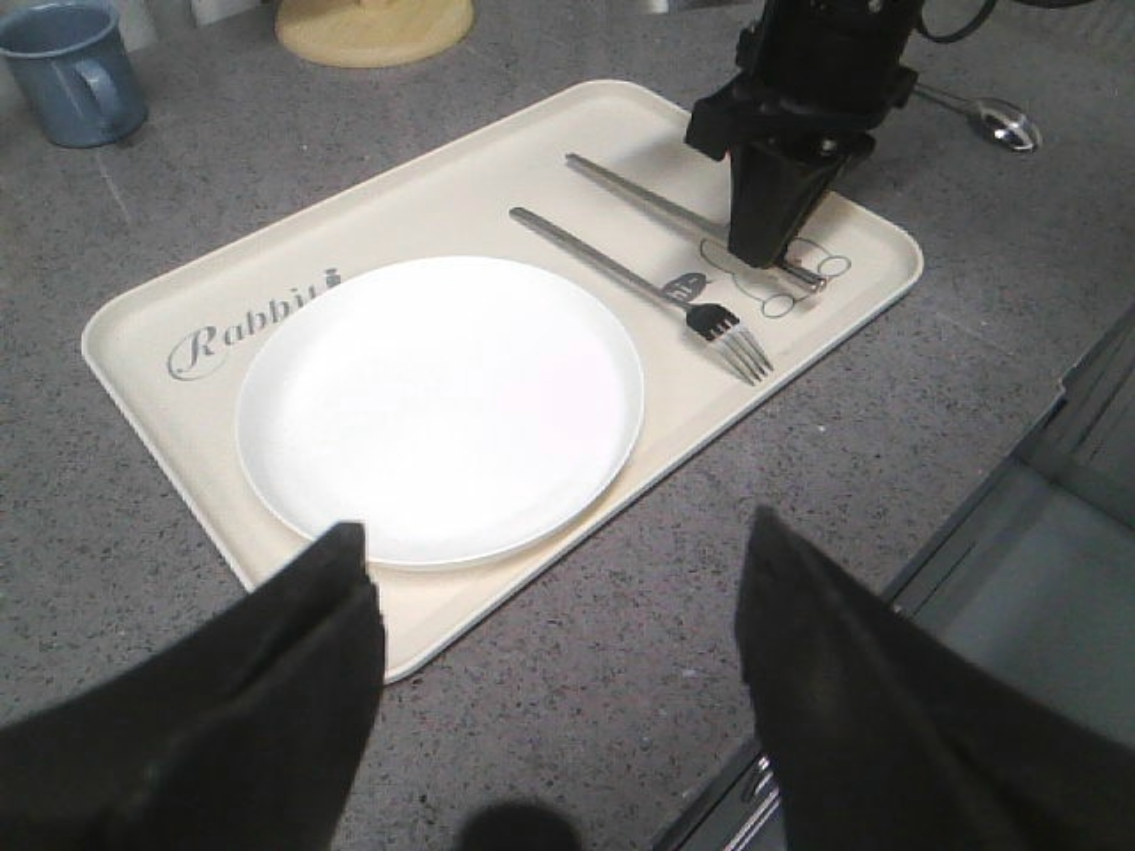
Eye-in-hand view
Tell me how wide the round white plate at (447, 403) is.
18.0 cm.
